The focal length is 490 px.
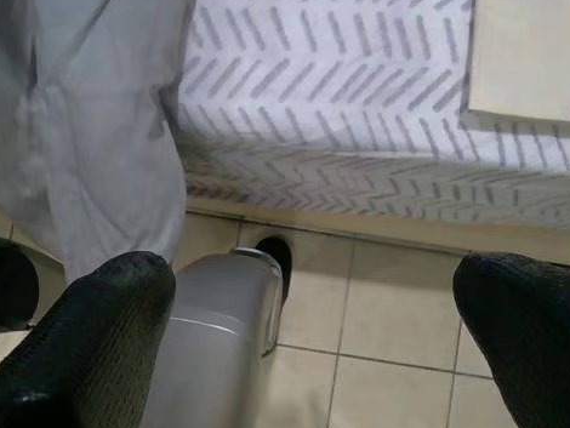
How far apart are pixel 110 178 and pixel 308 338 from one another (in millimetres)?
511

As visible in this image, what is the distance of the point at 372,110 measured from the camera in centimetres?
35.9

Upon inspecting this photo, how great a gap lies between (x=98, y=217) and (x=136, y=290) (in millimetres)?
255

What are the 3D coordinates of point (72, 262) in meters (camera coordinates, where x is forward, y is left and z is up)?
(0.329, 0.143, -0.033)

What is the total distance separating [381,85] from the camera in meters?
0.36

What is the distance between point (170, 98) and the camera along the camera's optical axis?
367mm

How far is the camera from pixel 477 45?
34.8 centimetres

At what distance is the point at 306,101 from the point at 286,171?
81mm

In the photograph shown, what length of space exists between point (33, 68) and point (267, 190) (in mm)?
228

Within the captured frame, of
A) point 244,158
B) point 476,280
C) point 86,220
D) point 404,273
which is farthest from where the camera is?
point 404,273

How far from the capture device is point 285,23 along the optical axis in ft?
1.18

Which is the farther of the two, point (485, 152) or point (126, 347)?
point (485, 152)

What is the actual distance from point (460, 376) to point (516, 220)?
0.37 meters

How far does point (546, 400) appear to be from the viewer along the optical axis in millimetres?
73

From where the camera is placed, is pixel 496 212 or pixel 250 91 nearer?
pixel 250 91

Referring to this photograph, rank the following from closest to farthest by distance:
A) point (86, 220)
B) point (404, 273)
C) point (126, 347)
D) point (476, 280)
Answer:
1. point (126, 347)
2. point (476, 280)
3. point (86, 220)
4. point (404, 273)

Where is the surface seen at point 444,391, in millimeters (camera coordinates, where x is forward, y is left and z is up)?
(744, -246, -274)

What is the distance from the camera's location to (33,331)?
0.07 metres

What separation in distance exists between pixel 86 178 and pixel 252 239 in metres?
0.46

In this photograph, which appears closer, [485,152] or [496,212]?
[485,152]

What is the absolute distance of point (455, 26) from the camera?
1.164 ft

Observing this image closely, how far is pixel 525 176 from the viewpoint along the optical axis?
0.37 metres

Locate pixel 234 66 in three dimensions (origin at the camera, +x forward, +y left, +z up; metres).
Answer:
(0.362, 0.037, 0.108)
